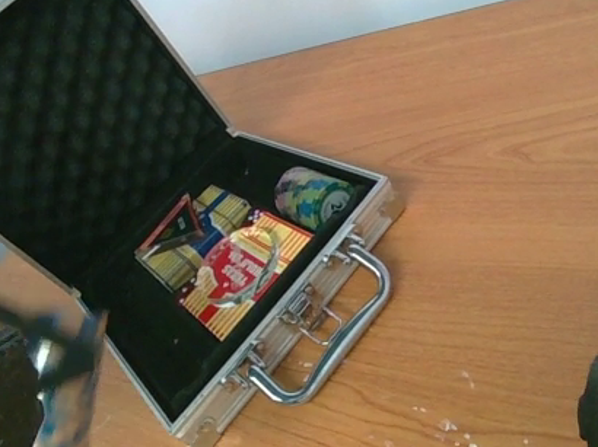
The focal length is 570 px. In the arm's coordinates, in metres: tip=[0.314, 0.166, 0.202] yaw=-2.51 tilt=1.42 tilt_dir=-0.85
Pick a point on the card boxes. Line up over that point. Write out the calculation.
Card boxes: pixel (231, 262)
Spot straight below the gripper: below the picture
Offset right in the picture ≈ -0.153 m
Offset up in the picture ≈ 0.219 m
Picture right, in the arm's axes = (cos(yaw), sin(yaw)) = (cos(-2.51), sin(-2.51)) = (-0.807, -0.590)
Picture up, in the arm's axes = (-sin(yaw), cos(yaw)) = (0.590, -0.807)
Move = offset right × picture right + offset up × picture up = -0.153 × (-0.807, -0.590) + 0.219 × (0.590, -0.807) = (0.253, -0.086) m
Target = tip + move = (0.314, 0.166) + (0.253, -0.086) = (0.567, 0.080) m
Distance to move = √(0.253² + (-0.086)²) = 0.267 m
Lined up before the move (within 0.02 m)? 0.267 ≥ 0.02, so no
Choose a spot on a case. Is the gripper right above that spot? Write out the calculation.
Case: pixel (333, 264)
Spot straight below the gripper: below the picture
Offset right in the picture ≈ -0.080 m
Offset up in the picture ≈ 0.195 m
Picture right, in the arm's axes = (cos(yaw), sin(yaw)) = (cos(-2.51), sin(-2.51)) = (-0.807, -0.590)
Picture up, in the arm's axes = (-sin(yaw), cos(yaw)) = (0.590, -0.807)
Move = offset right × picture right + offset up × picture up = -0.080 × (-0.807, -0.590) + 0.195 × (0.590, -0.807) = (0.180, -0.110) m
Target = tip + move = (0.314, 0.166) + (0.180, -0.110) = (0.494, 0.056) m
Distance to move = √(0.180² + (-0.110)²) = 0.211 m
Lined up (within 0.02 m)? 0.211 ≥ 0.02, so no
